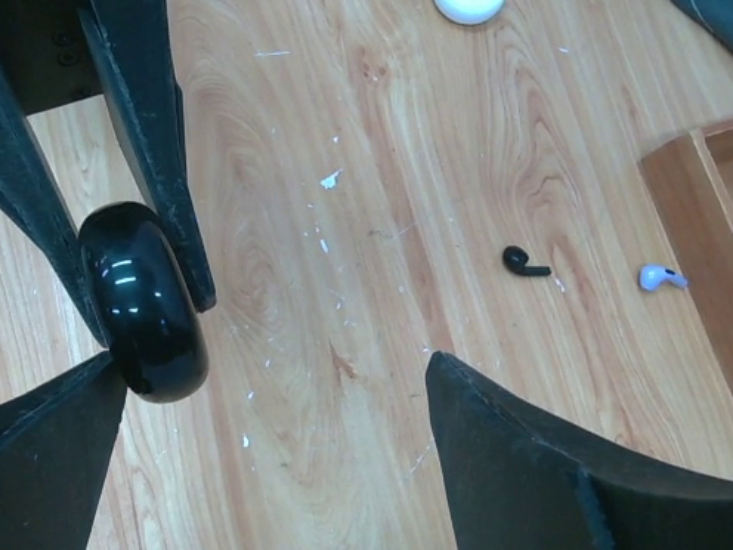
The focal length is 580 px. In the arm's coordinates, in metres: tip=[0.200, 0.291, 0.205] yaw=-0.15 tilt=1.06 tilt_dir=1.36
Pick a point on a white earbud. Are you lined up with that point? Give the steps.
White earbud: pixel (653, 274)
Where the gripper would land, going straight down: (252, 388)
Offset right in the picture ≈ 0.249 m
Offset up in the picture ≈ 0.071 m
Picture right, in the arm's axes = (cos(yaw), sin(yaw)) = (cos(-0.15), sin(-0.15)) = (0.989, -0.149)
Picture up, in the arm's axes = (-sin(yaw), cos(yaw)) = (0.149, 0.989)
Move = offset right × picture right + offset up × picture up = 0.249 × (0.989, -0.149) + 0.071 × (0.149, 0.989) = (0.257, 0.033) m
New position = tip + move = (0.200, 0.291) + (0.257, 0.033) = (0.457, 0.324) m
Distance to move = √(0.257² + 0.033²) = 0.259 m
Lined up (within 0.02 m)? 0.259 ≥ 0.02, so no
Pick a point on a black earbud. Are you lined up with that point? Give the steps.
Black earbud: pixel (516, 259)
Where the gripper would land, going straight down: (252, 388)
Offset right in the picture ≈ 0.160 m
Offset up in the picture ≈ 0.079 m
Picture right, in the arm's axes = (cos(yaw), sin(yaw)) = (cos(-0.15), sin(-0.15)) = (0.989, -0.149)
Picture up, in the arm's axes = (-sin(yaw), cos(yaw)) = (0.149, 0.989)
Move = offset right × picture right + offset up × picture up = 0.160 × (0.989, -0.149) + 0.079 × (0.149, 0.989) = (0.170, 0.054) m
New position = tip + move = (0.200, 0.291) + (0.170, 0.054) = (0.370, 0.345) m
Distance to move = √(0.170² + 0.054²) = 0.178 m
Lined up (within 0.02 m)? 0.178 ≥ 0.02, so no
